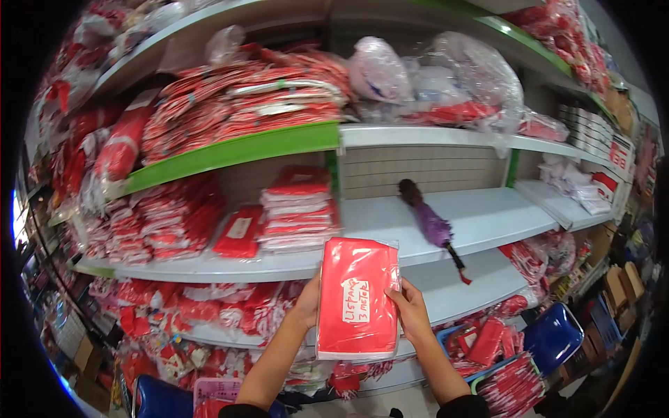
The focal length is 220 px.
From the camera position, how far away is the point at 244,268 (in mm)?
491

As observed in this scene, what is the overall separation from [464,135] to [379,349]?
0.441 m

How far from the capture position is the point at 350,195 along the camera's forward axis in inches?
31.96

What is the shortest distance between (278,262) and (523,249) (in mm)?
1224

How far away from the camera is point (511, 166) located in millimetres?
821

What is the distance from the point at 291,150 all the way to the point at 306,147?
0.089 feet

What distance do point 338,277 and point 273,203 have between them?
239mm

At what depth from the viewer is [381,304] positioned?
36.2cm

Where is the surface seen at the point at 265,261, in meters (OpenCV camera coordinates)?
(-0.200, 0.131, 0.518)

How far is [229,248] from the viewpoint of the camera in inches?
21.04

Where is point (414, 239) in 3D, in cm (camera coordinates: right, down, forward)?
(19.1, 7.9, 55.1)

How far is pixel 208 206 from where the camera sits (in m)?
0.600

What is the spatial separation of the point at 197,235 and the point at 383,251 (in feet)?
1.759

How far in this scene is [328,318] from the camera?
34.4cm

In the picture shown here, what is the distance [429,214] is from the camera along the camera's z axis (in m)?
0.586

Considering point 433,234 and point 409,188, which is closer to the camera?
point 433,234

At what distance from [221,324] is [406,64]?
0.989m

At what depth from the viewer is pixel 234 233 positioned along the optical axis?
575 millimetres

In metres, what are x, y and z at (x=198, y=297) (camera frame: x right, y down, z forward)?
(-0.571, 0.342, 0.652)
